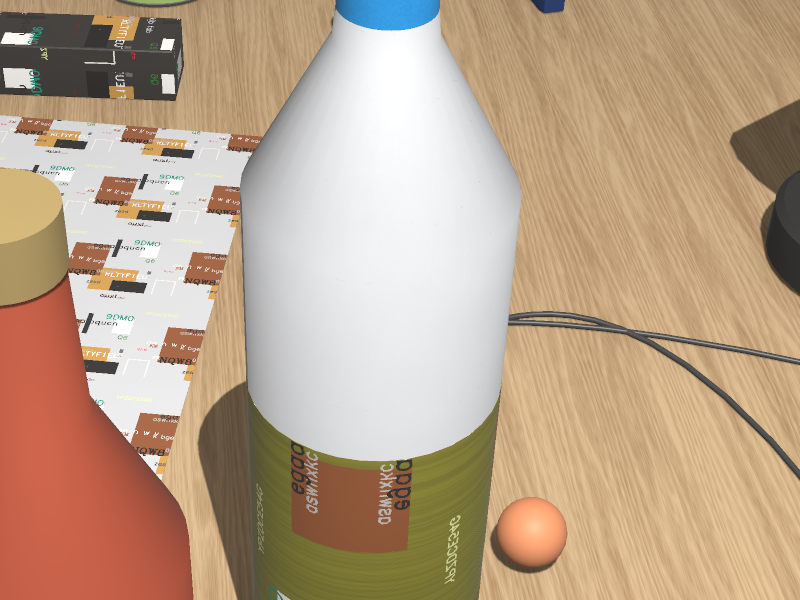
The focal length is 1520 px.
Straight-line distance, point 334,369 to the ball at 531,532: 0.204 m.
The picture puts the ball at 531,532 at a depth of 0.642 m.
Along the camera's viewing axis, point 40,406 is 0.364 m out.
The range from the camera to point 352,255 is 0.442 m.
The camera is separated from point 785,51 by 1.026 m.
From where the picture was taken, point 396,298 is about 0.449 m away.
Going straight from point 256,418 to point 796,159 covers 0.518 m.
Of the two, point 796,159 and point 334,369, the farther is point 796,159.
